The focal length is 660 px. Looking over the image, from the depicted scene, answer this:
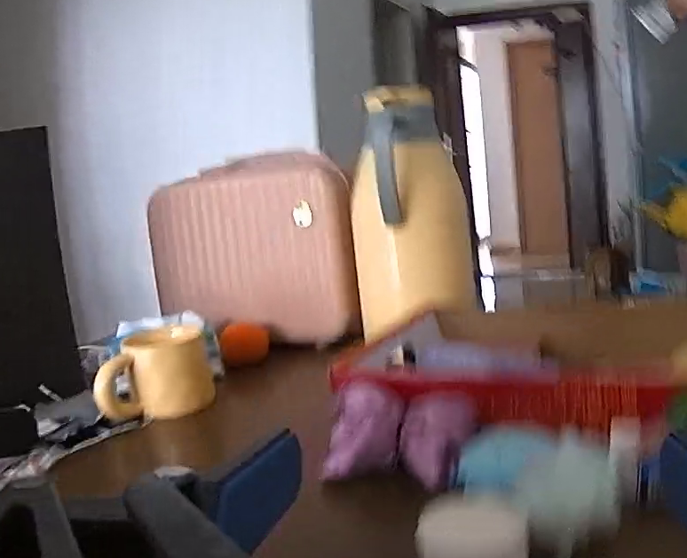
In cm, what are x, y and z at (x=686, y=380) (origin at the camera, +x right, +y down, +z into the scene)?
(22.3, 6.8, 38.9)

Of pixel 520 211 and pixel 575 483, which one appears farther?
pixel 520 211

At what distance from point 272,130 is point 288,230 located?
243.0 cm

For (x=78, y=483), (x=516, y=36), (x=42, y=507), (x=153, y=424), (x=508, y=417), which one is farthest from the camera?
(x=516, y=36)

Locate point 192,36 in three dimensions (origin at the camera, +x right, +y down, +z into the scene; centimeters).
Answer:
(-83.5, -124.6, 325.0)

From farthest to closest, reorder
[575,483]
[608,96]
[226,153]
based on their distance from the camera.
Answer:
[608,96] → [226,153] → [575,483]

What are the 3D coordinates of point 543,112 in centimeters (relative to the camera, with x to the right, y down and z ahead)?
(152.2, -131.0, 485.8)

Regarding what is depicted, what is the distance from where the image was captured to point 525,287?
14.515 ft

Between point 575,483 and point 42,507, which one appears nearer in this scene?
point 42,507

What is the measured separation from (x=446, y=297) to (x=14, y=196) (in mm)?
512

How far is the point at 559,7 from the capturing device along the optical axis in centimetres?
438.2

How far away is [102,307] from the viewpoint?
3856 millimetres

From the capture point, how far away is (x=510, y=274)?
16.604 feet

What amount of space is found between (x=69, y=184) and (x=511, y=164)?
328.0 cm

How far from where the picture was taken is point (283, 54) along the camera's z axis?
10.052ft

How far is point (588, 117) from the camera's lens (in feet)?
14.68

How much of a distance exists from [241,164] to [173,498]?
845mm

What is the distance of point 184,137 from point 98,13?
1044mm

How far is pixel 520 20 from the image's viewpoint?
14.952 feet

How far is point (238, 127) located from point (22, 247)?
262.9 cm

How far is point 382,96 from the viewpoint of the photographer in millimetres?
729

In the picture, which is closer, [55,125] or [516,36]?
[55,125]

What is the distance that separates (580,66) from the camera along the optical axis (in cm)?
442.7
